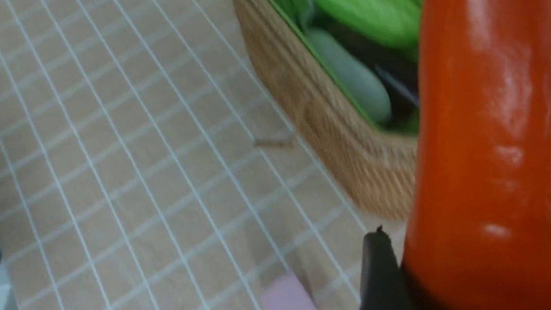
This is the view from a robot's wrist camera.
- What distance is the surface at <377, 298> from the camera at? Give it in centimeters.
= 8.8
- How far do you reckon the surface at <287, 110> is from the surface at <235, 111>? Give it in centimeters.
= 6.3
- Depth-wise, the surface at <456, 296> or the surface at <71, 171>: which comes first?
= surface at <456, 296>
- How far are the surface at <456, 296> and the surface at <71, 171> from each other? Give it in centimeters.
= 47.4
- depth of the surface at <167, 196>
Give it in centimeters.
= 45.8
